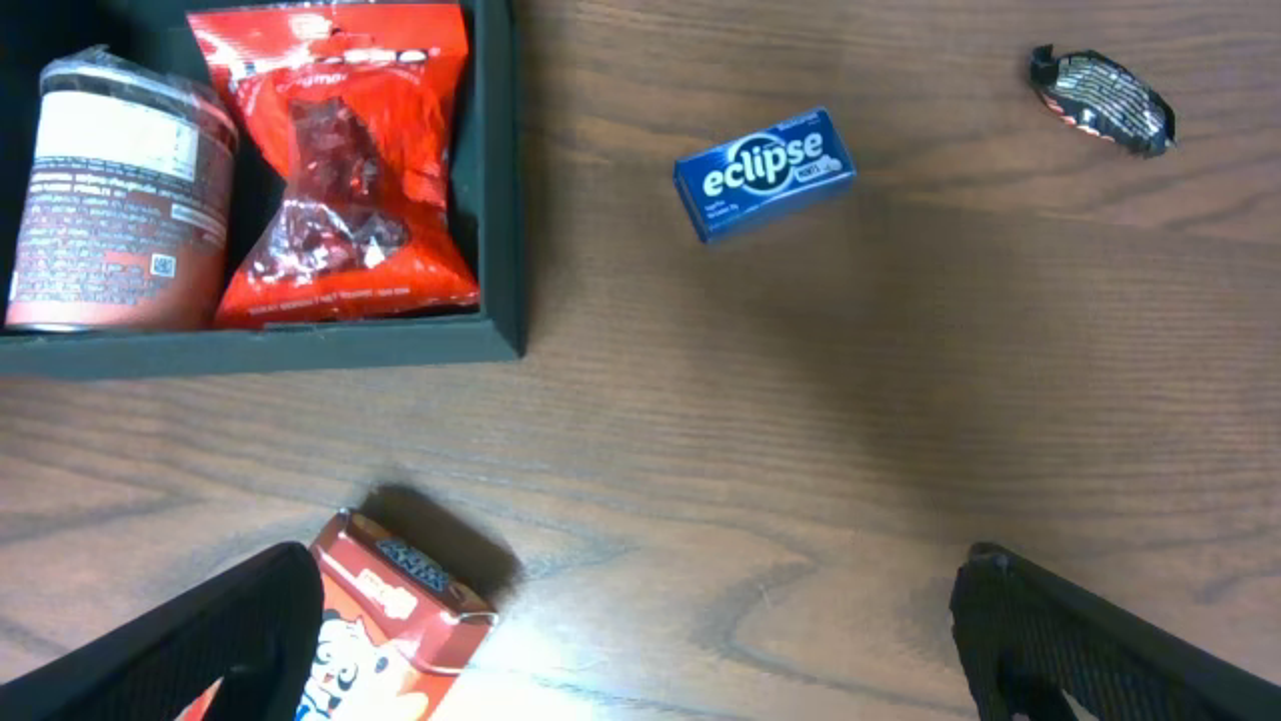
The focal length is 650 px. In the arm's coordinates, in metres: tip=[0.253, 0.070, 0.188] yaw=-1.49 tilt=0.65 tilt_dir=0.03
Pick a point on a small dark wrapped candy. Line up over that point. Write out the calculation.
Small dark wrapped candy: at (1101, 99)
Spot straight below the gripper: (619, 534)
Gap right in the image ≈ 0.233 m
Gap up in the image ≈ 0.208 m
Image right, in the arm's axes = (cos(yaw), sin(yaw)) = (cos(-1.49), sin(-1.49)) = (0.081, -0.997)
Image up, in the arm's axes = (-sin(yaw), cos(yaw)) = (0.997, 0.081)
Move = gap right · image right + gap up · image up = 0.233 · (0.081, -0.997) + 0.208 · (0.997, 0.081) = (0.226, -0.215) m
New position = tip + move = (0.253, 0.070) + (0.226, -0.215) = (0.479, -0.145) m
Distance to move = √(0.226² + (-0.215)²) = 0.312 m
Lined up before the move (within 0.02 m)? 0.312 ≥ 0.02, so no
